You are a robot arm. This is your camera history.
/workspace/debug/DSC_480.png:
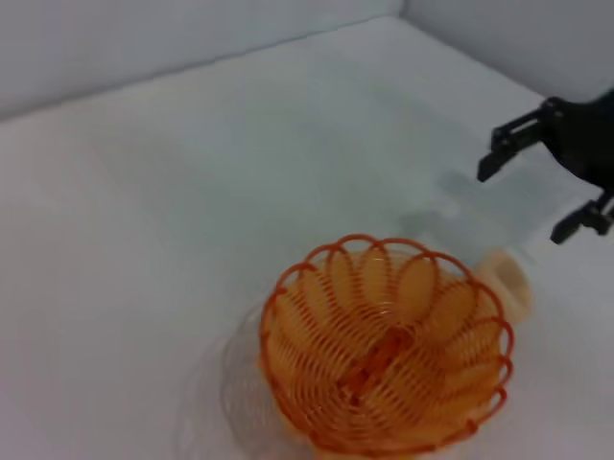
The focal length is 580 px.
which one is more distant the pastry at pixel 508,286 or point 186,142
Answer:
Point 186,142.
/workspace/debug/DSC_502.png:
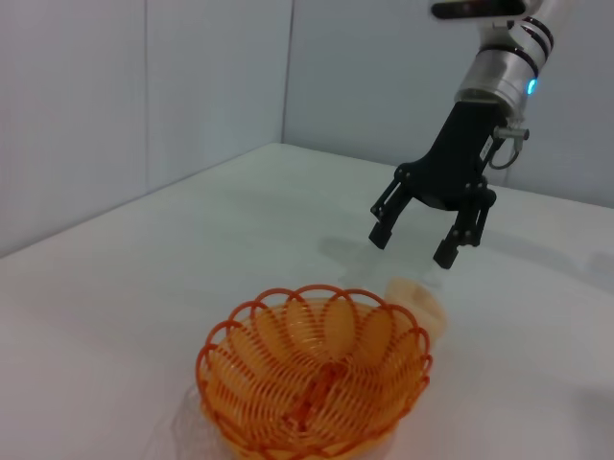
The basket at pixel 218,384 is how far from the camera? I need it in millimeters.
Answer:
333 mm.
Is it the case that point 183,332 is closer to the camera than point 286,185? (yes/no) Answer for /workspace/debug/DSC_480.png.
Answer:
Yes.
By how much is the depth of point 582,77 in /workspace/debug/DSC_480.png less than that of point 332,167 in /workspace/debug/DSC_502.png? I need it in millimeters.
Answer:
114 mm.
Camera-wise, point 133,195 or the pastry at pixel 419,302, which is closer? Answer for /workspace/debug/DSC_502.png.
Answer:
The pastry at pixel 419,302.
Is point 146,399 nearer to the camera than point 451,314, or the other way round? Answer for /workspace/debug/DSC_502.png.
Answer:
Point 146,399.
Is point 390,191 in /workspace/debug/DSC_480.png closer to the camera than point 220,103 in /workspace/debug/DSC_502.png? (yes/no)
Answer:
Yes.
